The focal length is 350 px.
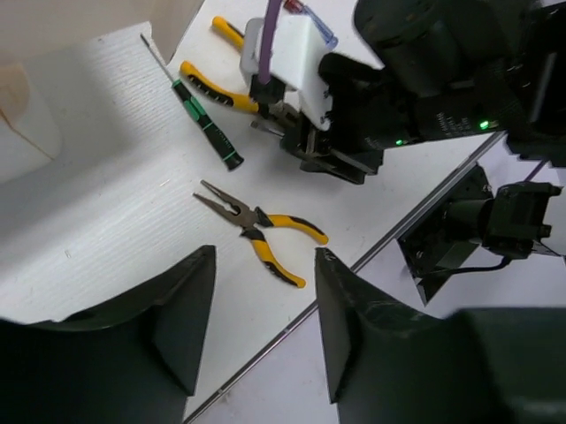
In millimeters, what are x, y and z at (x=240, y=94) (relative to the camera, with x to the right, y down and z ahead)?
(-37, -122, 350)

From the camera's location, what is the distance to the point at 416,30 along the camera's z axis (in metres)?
0.16

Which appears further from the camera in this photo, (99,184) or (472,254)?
(472,254)

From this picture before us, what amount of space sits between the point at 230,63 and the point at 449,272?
16.58 inches

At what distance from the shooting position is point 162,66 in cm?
32.4

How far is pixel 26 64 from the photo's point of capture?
0.909 ft

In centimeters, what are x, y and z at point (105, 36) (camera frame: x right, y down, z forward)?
(-14.9, -15.7, 30.1)

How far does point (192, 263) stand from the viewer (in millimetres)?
119

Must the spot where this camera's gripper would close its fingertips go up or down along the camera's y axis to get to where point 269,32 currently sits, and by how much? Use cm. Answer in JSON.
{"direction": "up", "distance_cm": 12.5}

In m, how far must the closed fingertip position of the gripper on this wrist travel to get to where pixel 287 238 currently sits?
0.24

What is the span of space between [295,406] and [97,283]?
266mm

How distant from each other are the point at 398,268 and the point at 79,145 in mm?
403

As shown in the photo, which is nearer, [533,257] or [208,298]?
[208,298]

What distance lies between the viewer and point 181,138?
1.100 ft

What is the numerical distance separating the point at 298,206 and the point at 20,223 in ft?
0.86

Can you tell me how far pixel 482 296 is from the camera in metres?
0.57

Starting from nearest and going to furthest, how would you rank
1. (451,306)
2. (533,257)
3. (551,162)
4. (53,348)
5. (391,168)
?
(53,348), (551,162), (391,168), (451,306), (533,257)

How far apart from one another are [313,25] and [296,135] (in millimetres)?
76

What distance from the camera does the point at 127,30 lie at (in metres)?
0.31

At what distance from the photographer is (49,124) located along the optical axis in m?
0.26

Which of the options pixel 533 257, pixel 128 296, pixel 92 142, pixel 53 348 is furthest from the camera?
pixel 533 257

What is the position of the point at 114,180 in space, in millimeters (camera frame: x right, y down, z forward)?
(-145, -31, 310)

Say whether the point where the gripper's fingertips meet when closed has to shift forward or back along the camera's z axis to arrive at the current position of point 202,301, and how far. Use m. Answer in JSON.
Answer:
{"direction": "back", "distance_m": 0.024}

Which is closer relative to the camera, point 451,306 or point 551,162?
point 551,162

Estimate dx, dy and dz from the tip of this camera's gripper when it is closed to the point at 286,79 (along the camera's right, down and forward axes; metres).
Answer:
(0.012, -0.102, 0.069)

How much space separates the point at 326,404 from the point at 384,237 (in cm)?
22.3

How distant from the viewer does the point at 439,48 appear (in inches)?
6.64
